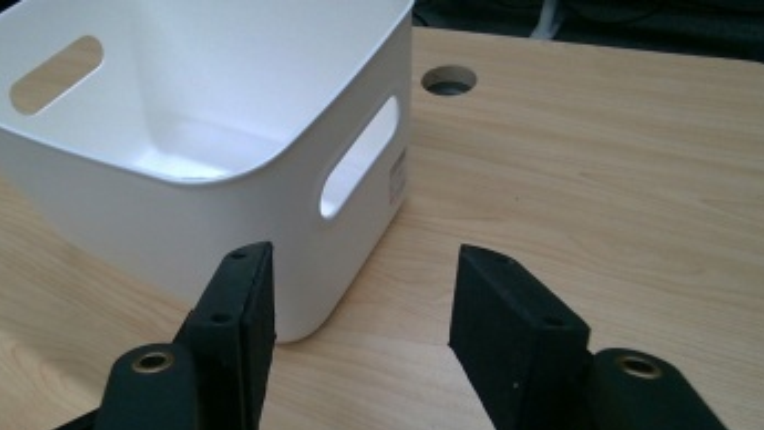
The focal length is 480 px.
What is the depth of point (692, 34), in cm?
144.4
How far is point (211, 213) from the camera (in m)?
0.197
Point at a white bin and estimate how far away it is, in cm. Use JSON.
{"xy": [220, 145], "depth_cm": 42.1}
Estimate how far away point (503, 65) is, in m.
0.443
